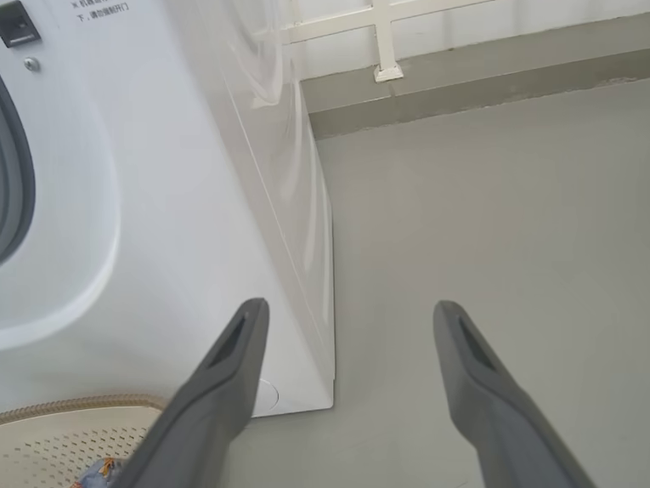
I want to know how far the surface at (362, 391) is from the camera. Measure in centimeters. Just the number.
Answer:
49.5
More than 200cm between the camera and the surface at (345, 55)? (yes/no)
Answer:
No
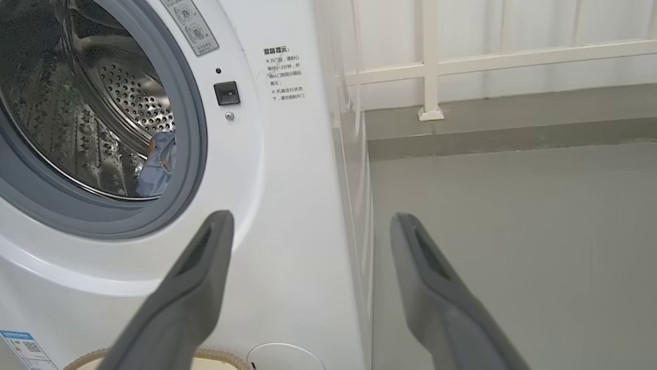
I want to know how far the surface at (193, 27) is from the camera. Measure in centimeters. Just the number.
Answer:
32.9
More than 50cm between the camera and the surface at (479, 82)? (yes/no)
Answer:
Yes
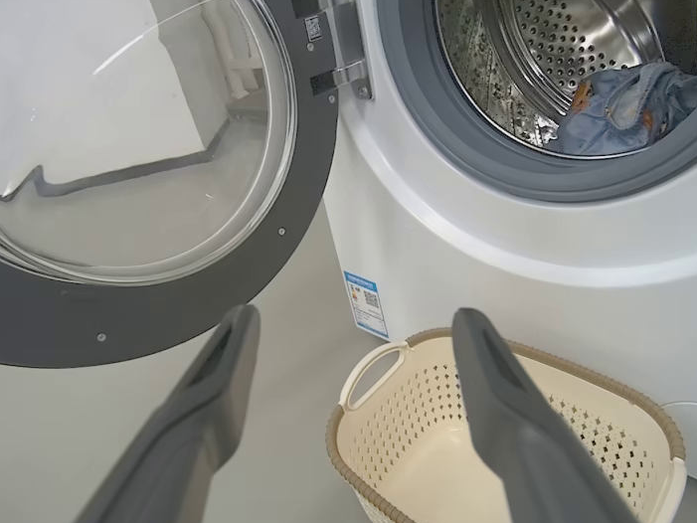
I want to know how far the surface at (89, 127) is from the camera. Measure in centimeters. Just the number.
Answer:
36.0
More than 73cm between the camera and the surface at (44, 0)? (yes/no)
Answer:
No
